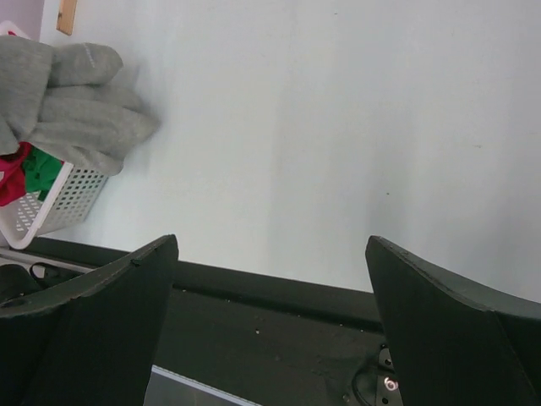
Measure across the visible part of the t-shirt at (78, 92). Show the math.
True size ≈ 17.5 cm
Edges: (72, 164), (83, 43)
Apparent size = √((83 − 72)² + (164 − 43)²) = 121 px
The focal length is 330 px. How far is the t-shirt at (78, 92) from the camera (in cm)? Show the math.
Depth = focal length × true size ÷ apparent size = 330 × 17.5 ÷ 121 = 47.7 cm
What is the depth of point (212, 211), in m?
0.472
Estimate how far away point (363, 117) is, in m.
0.386
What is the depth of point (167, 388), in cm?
47.7
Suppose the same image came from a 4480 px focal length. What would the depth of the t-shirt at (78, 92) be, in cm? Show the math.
Depth = focal length × true size ÷ apparent size = 4480 × 17.5 ÷ 121 = 647.9 cm
